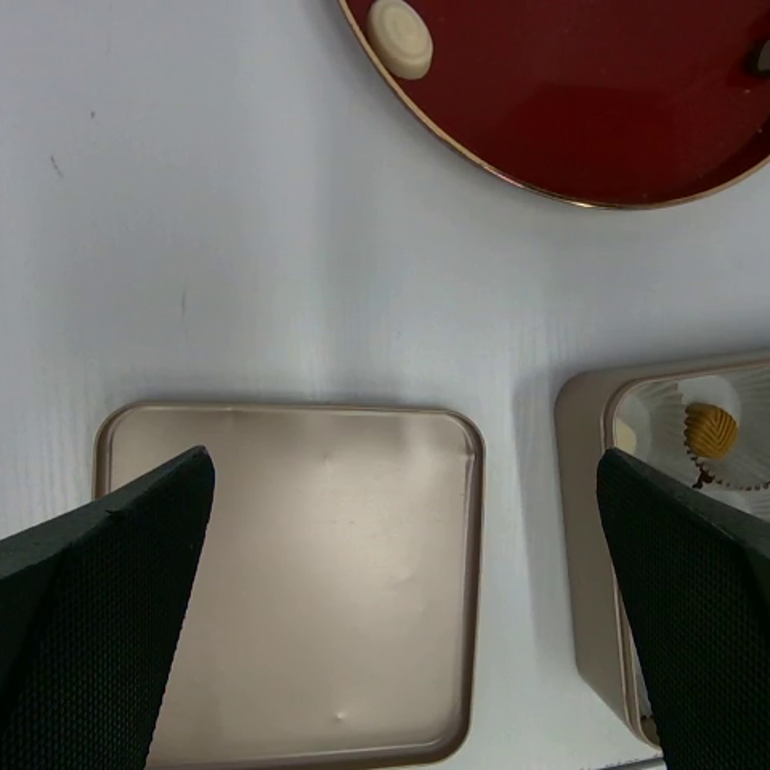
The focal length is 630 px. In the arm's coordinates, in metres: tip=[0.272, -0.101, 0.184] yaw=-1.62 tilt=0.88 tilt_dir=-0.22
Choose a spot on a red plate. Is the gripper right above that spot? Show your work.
Red plate: at (597, 103)
Going straight down, the gripper lands at: (339, 420)
Error right in the image ~ 0.135 m
Error up in the image ~ 0.165 m
Image right, in the arm's axes = (cos(yaw), sin(yaw)) = (cos(-1.62), sin(-1.62)) = (-0.049, -0.999)
Image up, in the arm's axes = (-sin(yaw), cos(yaw)) = (0.999, -0.049)
Move = error right * image right + error up * image up = 0.135 * (-0.049, -0.999) + 0.165 * (0.999, -0.049) = (0.158, -0.143) m
Goal = tip + move = (0.272, -0.101) + (0.158, -0.143) = (0.430, -0.244) m
Distance to move = sqrt(0.158**2 + (-0.143)**2) = 0.213 m
Lined up (within 0.02 m)? 0.213 >= 0.02, so no
